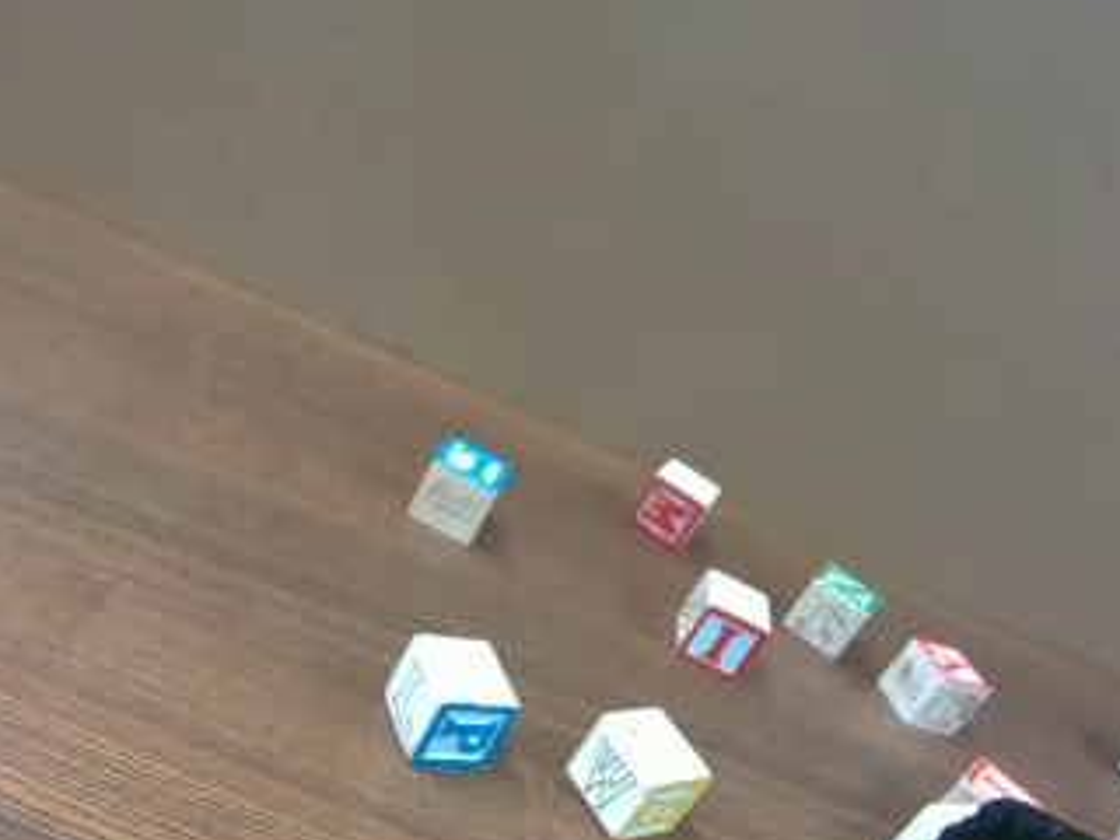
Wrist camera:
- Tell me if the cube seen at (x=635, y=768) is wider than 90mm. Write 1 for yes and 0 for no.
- 0
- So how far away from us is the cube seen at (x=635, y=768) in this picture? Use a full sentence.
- Seen from the camera, the cube seen at (x=635, y=768) lies at a depth of 367mm.
